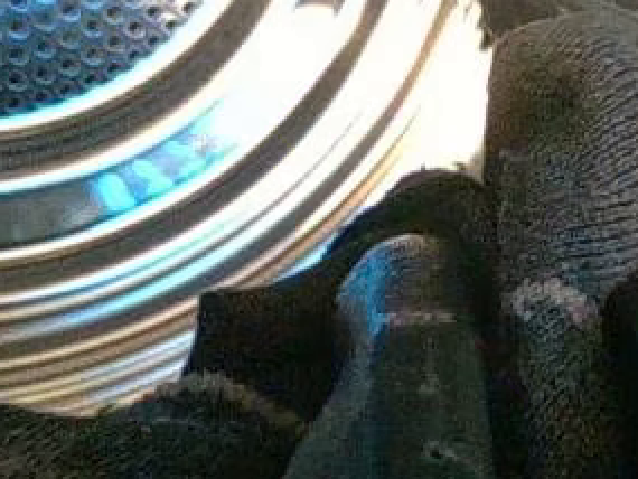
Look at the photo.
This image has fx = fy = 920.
From the lens, the point at column 524, row 238 is about 8.5 centimeters away.
Between the point at column 128, row 341 and the point at column 428, row 310, the greater distance from the camera belongs to the point at column 128, row 341.
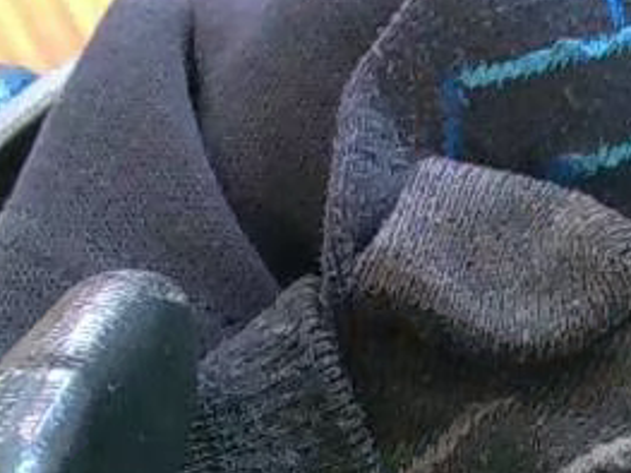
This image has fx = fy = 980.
From the lens, the point at column 221, row 176 is about 13.1 centimeters away.
Between the point at column 101, row 27 and the point at column 430, row 142, the greater distance from the camera belongs to the point at column 101, row 27.
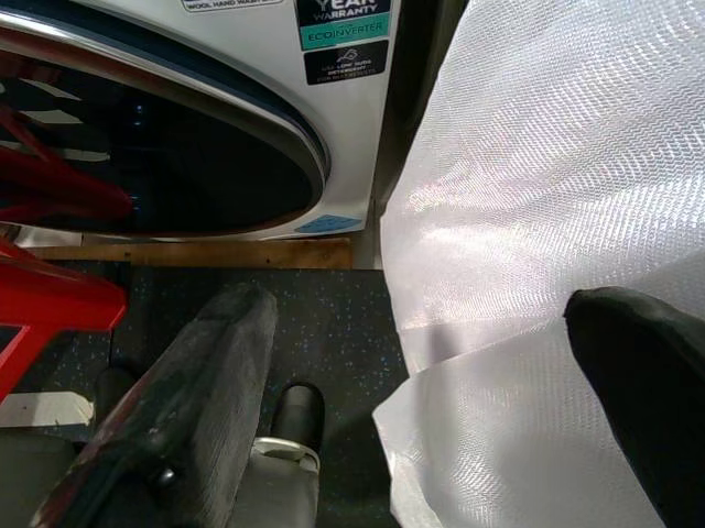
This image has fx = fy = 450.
From the lens, the point at column 256, row 264 is about 71.5 centimeters away.
Between the point at column 284, row 289 and the point at column 595, row 320, the greater distance from the camera belongs to the point at column 284, row 289.
